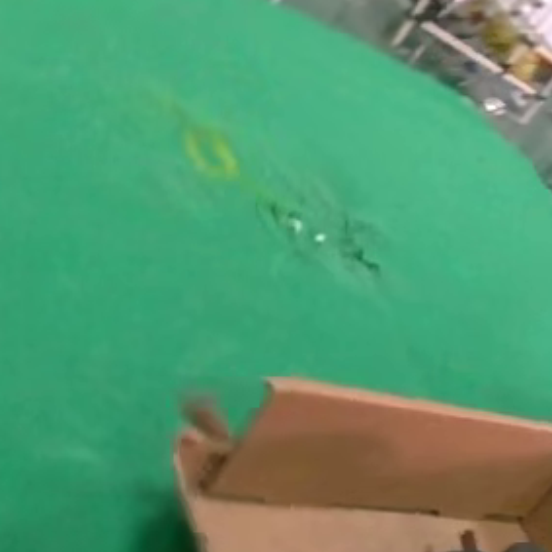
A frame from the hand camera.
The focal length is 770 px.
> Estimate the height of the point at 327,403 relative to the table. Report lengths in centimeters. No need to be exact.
~5cm
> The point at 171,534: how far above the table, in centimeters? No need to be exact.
~0cm
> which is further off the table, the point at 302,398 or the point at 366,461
The point at 302,398
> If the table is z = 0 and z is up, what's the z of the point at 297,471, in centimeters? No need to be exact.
~2cm
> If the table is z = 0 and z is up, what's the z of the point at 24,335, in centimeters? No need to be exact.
~0cm
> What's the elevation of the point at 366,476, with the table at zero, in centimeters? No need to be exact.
~2cm
